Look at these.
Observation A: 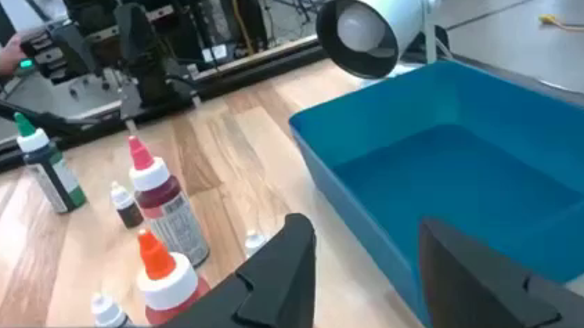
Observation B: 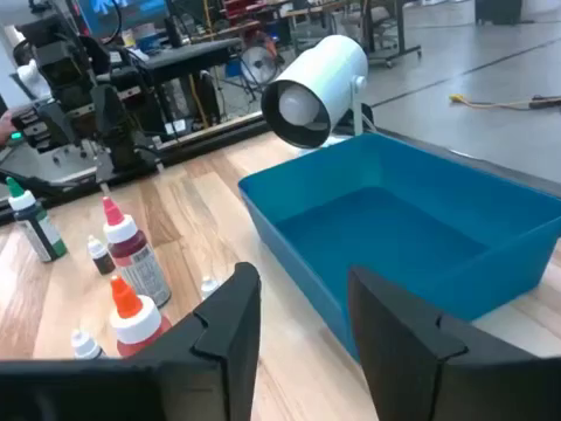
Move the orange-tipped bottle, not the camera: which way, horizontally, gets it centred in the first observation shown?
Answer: Right.
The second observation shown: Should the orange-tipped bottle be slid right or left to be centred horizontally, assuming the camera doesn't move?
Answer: Right.
